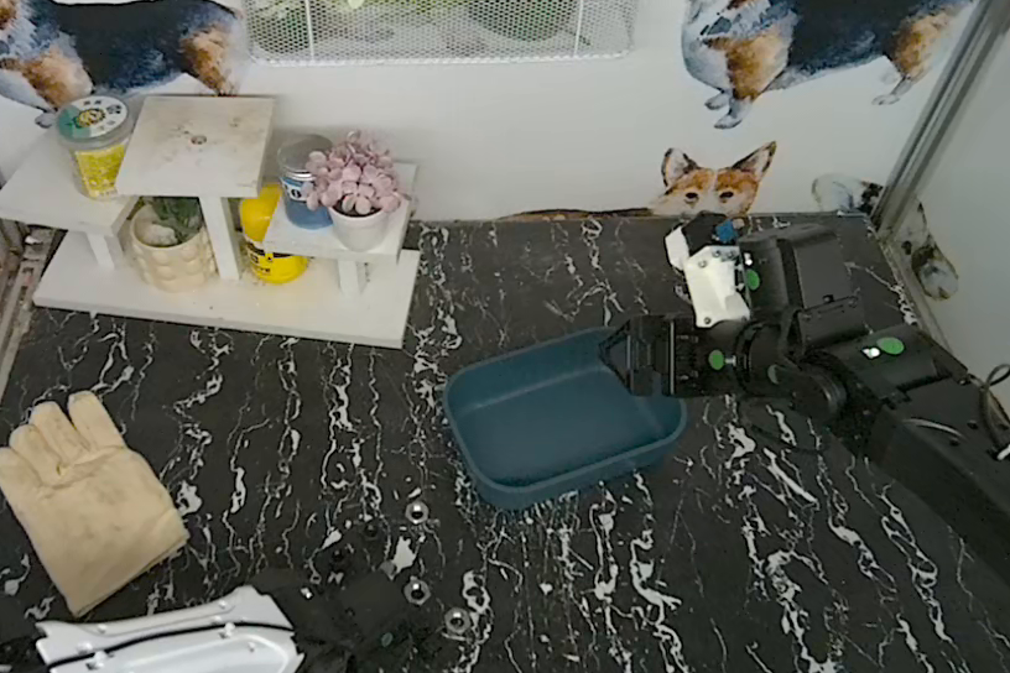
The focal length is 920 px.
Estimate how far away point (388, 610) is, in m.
0.707
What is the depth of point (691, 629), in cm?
89.5
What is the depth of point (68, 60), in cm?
107.6
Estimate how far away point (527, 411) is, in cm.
106.2
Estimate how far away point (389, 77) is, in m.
1.113
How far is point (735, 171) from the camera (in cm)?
123.2
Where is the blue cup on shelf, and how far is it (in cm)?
(293, 152), 98.7 cm
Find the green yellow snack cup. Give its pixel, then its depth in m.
(94, 126), 0.998 m
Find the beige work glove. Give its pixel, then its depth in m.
(104, 521), 0.962 m
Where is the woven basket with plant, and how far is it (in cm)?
(173, 250), 110.5 cm
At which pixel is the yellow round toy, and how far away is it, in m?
(255, 217), 1.074 m
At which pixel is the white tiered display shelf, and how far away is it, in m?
(214, 218), 1.089 m
